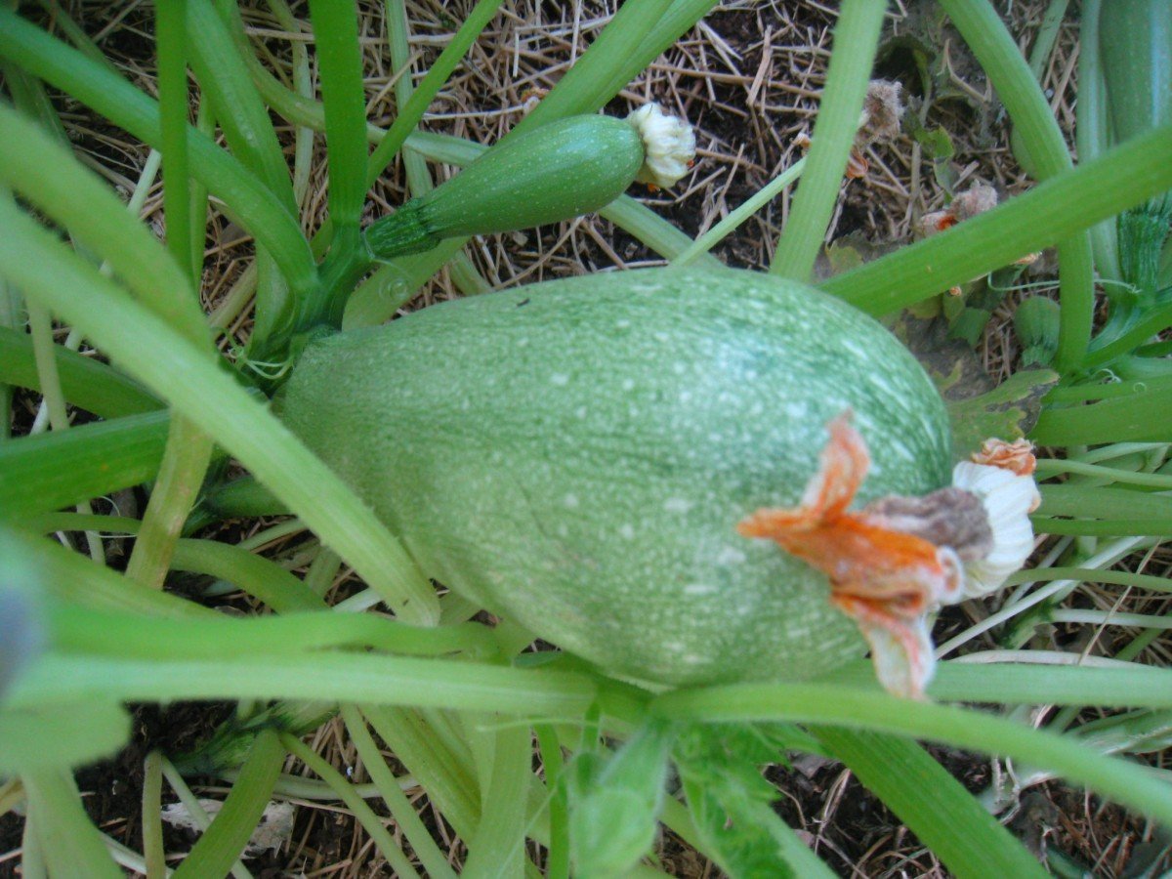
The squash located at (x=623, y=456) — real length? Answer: 20.3 cm
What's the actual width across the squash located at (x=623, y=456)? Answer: 12.1 cm
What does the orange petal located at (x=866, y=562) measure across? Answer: 2.6 cm
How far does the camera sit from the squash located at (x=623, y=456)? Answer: 44.1 cm
